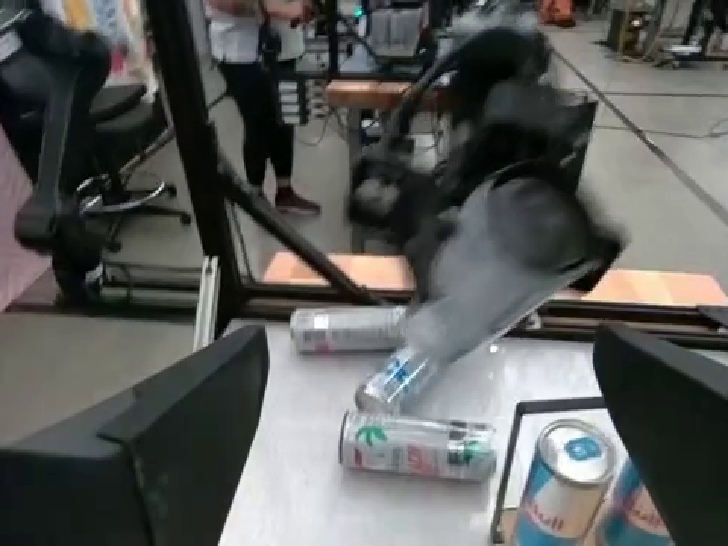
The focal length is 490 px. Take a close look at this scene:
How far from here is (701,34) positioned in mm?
4546

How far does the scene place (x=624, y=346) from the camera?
9.4cm

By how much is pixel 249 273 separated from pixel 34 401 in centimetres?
127.0

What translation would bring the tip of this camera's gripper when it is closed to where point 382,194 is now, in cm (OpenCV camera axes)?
(-0.2, -6.9, 21.0)

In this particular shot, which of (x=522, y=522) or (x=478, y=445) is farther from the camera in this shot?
(x=478, y=445)

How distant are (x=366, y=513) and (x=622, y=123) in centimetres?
402.1

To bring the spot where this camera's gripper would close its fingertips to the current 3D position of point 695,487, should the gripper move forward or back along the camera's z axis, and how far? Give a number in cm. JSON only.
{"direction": "back", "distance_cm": 3.3}

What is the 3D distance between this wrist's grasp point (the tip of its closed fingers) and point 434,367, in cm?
51.0

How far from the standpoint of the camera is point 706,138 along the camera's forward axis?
364.4 cm

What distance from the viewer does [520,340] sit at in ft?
2.256

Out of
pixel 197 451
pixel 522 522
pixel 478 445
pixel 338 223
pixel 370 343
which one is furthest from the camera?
pixel 338 223

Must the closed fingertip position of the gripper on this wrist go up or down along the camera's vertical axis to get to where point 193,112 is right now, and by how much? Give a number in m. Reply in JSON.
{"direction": "up", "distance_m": 0.201}

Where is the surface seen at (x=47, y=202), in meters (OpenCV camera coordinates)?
(-0.420, -0.094, 0.670)

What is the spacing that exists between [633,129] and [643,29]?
5.526ft

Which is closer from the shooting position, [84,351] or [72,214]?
[72,214]

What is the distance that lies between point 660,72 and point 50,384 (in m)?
5.464

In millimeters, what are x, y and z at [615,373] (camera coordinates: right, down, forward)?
(50, 20, 97)

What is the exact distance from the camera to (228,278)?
0.703 metres

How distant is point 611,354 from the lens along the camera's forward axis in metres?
0.099

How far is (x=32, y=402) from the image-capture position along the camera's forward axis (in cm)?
160.4

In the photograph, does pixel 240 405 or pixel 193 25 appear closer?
pixel 240 405

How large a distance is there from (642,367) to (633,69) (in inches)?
225.19

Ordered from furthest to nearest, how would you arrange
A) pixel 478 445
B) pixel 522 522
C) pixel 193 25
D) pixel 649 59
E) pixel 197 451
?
pixel 649 59 → pixel 193 25 → pixel 478 445 → pixel 522 522 → pixel 197 451

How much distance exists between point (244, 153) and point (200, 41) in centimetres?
175.5

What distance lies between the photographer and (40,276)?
2236mm

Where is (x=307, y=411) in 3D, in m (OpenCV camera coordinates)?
(-0.067, 0.166, 0.594)

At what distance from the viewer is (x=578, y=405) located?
0.364 meters
